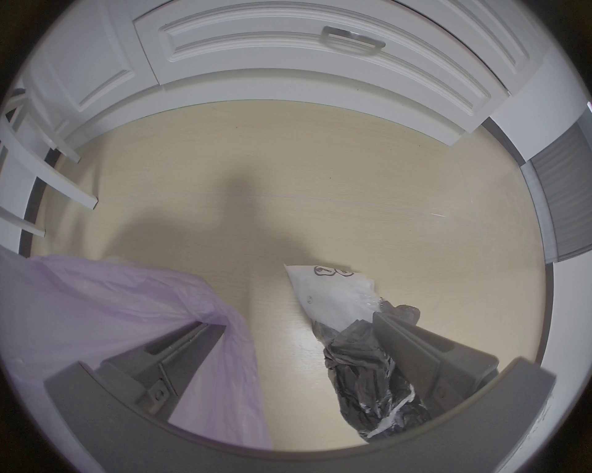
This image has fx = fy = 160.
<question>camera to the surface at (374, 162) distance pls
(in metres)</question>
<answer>0.272 m</answer>
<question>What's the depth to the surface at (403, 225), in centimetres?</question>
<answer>24.1 cm</answer>
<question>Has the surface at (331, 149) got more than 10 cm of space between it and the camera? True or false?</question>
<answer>True</answer>
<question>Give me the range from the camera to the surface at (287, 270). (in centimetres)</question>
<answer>19.4 cm</answer>
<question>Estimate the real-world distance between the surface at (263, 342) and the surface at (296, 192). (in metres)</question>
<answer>0.217 m</answer>
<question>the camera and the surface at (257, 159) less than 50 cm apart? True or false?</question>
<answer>True</answer>
